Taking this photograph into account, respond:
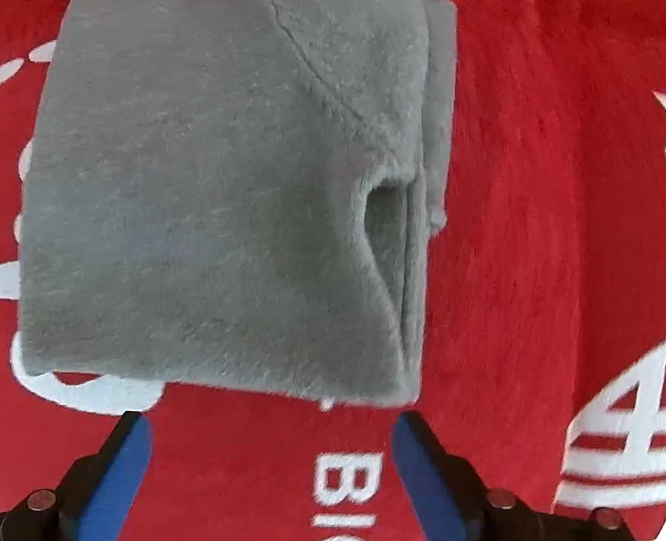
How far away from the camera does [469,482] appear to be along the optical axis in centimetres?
8.1

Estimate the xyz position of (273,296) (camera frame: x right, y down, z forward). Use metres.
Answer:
(-0.024, 0.011, 0.166)

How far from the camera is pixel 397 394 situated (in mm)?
156

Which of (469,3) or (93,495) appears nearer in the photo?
(93,495)

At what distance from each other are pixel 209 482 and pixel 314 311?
124mm

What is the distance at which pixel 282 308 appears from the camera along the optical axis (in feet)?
0.54

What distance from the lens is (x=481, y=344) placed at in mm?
201

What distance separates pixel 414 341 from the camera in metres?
0.16

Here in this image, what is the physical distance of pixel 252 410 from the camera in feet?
0.65

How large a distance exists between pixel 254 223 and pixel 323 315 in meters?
0.05

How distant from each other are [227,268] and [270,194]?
0.04 m

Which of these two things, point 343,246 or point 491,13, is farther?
point 491,13

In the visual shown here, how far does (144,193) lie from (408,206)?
0.12m

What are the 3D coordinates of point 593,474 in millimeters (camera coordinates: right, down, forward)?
(183, 128, 207)

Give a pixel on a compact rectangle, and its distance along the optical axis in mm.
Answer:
[213,180], 174 mm

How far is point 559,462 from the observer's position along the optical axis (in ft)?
0.67

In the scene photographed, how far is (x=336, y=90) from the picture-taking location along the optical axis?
0.15 meters

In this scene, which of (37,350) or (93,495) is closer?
(93,495)

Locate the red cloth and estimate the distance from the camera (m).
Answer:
[576, 192], 0.223 m
